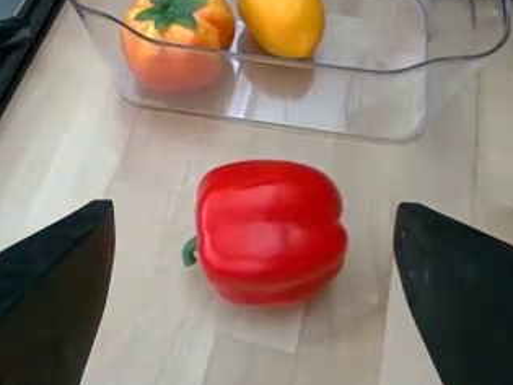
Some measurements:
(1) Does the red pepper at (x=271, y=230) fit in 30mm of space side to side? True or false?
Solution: False.
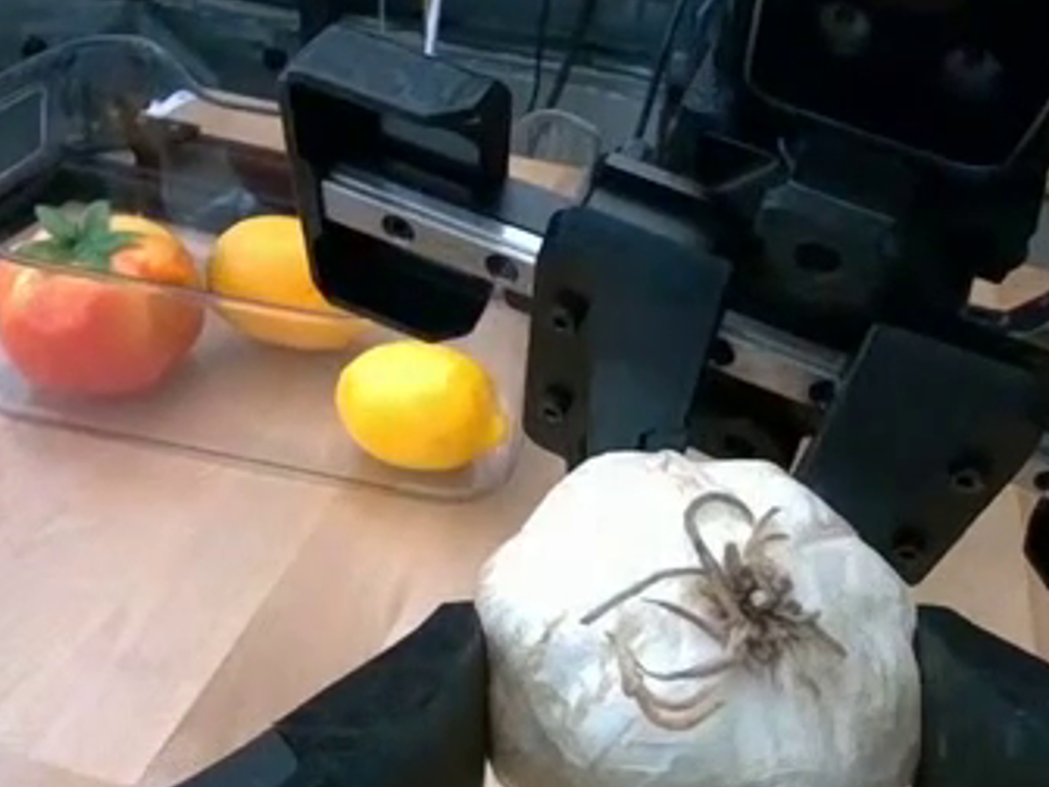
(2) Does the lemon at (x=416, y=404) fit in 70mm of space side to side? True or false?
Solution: True.
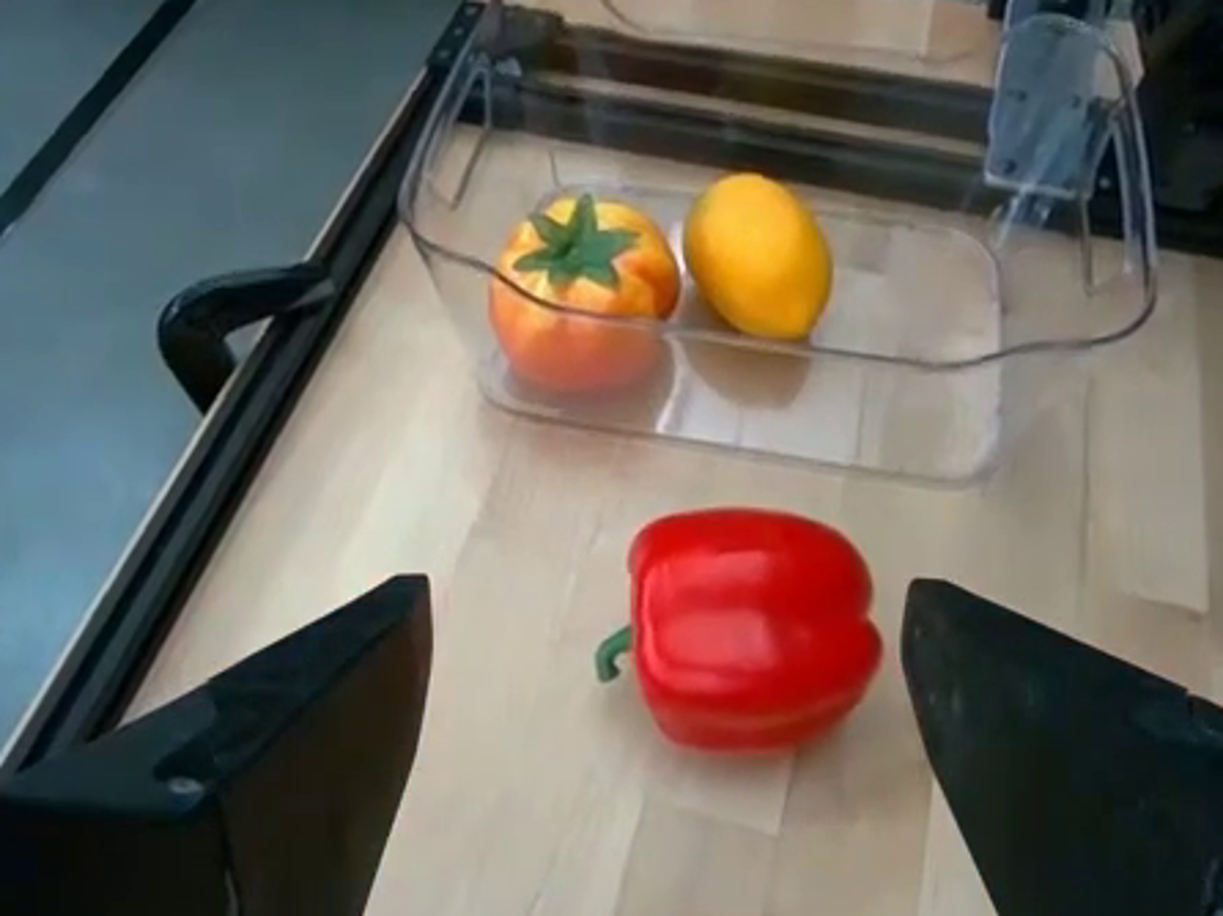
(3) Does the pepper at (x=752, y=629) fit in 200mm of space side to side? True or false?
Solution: True.
